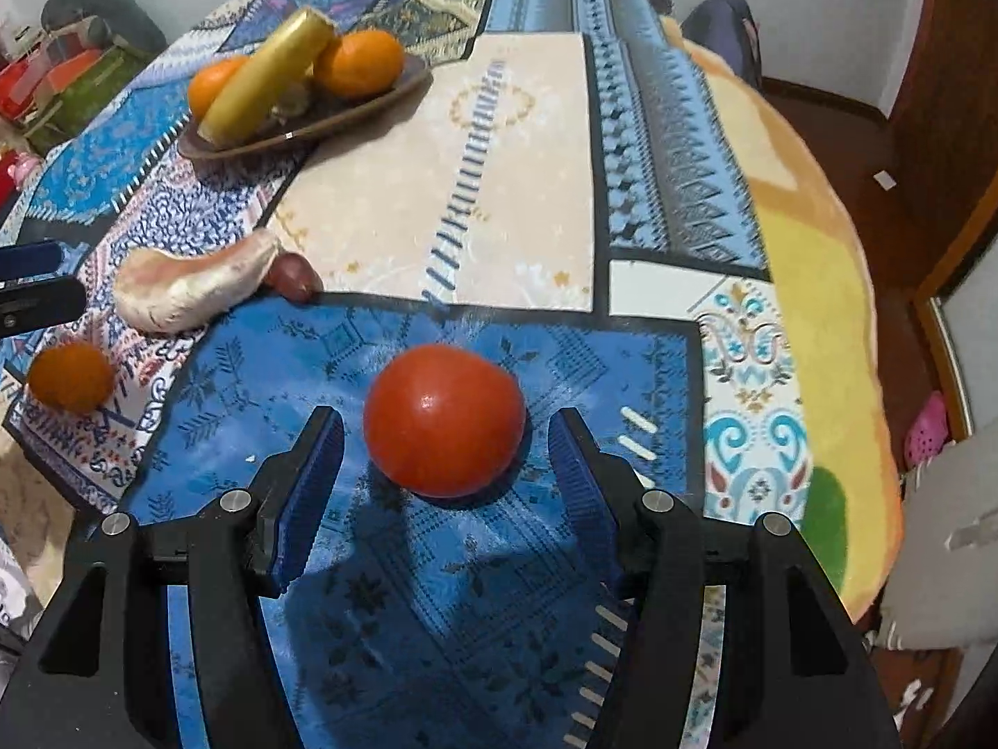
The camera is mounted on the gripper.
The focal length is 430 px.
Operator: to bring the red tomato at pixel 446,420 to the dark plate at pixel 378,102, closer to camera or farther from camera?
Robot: farther
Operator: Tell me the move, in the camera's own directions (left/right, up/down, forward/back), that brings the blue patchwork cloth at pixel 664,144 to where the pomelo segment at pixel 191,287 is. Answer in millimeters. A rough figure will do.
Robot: left 239, then down 84, then back 35
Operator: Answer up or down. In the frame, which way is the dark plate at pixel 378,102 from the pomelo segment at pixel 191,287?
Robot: up
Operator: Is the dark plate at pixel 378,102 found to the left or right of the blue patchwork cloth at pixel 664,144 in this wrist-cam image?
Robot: left
